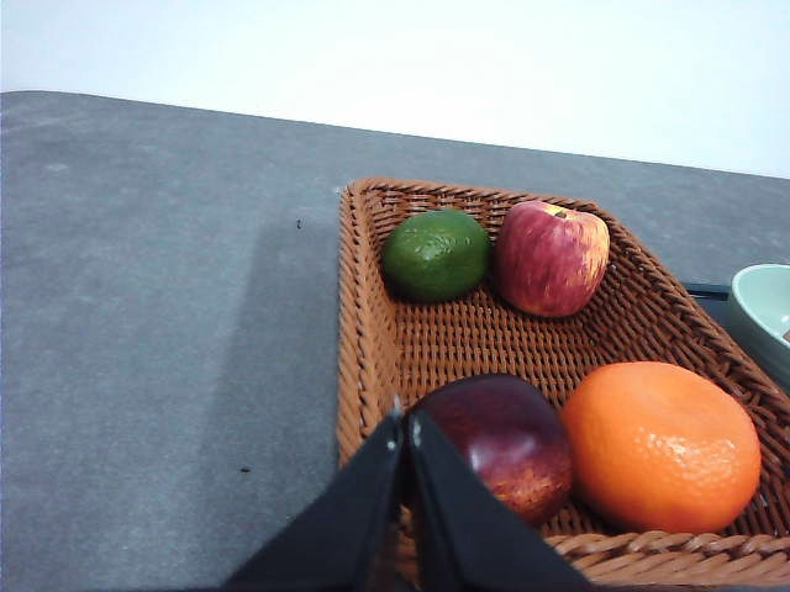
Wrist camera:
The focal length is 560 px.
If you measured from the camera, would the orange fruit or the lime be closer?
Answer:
The orange fruit
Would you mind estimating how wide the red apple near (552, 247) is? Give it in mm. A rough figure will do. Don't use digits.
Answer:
Sixty-seven millimetres
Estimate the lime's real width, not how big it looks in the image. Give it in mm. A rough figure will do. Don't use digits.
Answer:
Sixty-eight millimetres
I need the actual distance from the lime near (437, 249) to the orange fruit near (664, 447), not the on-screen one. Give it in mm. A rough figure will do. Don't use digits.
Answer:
One hundred seventy-one millimetres
